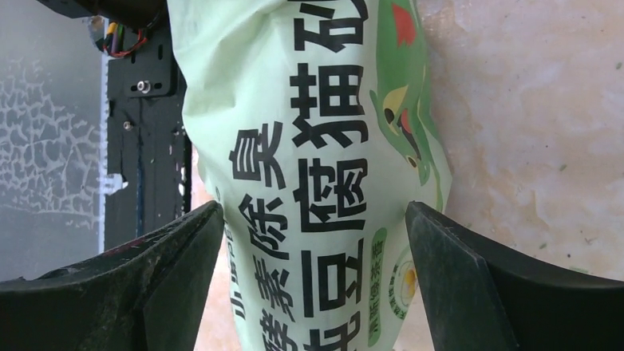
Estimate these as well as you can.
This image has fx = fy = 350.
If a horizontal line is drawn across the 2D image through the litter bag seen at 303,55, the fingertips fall below it.
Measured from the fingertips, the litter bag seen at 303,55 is 2.6 in away.
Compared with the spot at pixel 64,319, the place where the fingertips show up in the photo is higher.
